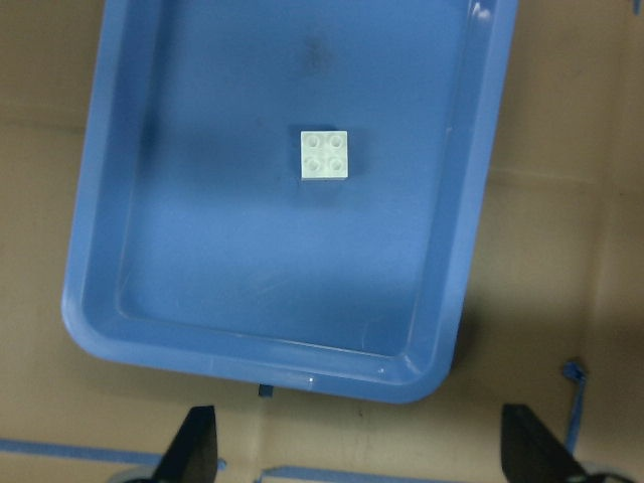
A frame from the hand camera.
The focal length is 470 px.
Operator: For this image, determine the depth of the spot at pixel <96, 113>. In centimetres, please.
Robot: ~30.1 cm
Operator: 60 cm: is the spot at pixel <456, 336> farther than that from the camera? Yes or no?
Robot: No
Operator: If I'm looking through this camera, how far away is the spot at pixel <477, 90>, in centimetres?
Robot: ~32.2 cm
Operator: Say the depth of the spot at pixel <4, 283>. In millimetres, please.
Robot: ~335 mm
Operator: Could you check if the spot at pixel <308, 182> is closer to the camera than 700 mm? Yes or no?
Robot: Yes
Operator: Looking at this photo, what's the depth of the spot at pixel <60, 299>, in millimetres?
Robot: ~337 mm
